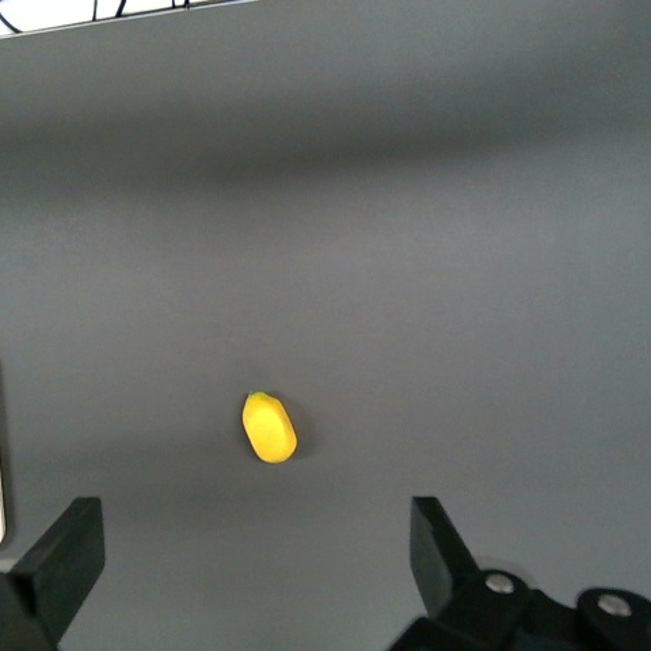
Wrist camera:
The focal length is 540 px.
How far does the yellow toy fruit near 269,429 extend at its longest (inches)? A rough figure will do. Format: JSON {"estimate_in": 3}
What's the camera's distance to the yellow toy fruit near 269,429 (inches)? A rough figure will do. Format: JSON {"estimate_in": 21}
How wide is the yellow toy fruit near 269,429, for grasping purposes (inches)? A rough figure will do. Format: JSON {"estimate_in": 2}
